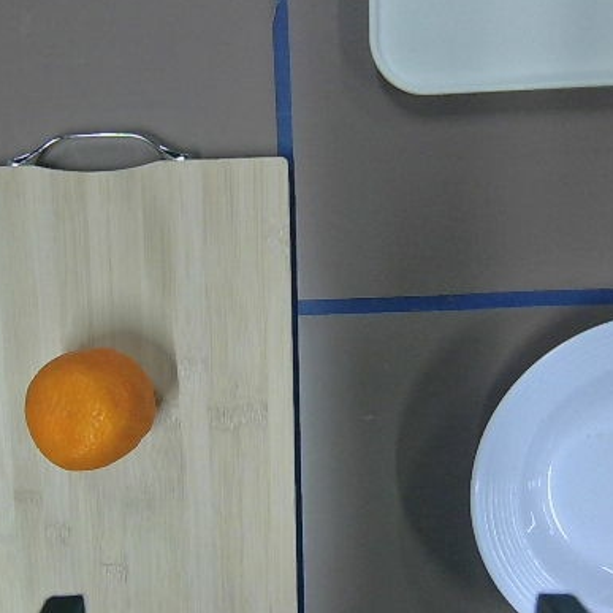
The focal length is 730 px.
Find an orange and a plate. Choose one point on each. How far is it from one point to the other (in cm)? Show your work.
Orange: at (89, 401), depth: about 41.9 cm
Plate: at (610, 485), depth: about 47.6 cm
Difference in the image plane: about 33.1 cm
Depth difference = 47.6 - 41.9 = 5.7 cm
Total distance = sqrt(difference in the image plane^2 + depth difference^2) = sqrt(33.1^2 + 5.7^2) = 33.6 cm
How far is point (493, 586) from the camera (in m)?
0.499
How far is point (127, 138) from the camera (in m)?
0.466
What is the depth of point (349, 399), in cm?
48.4
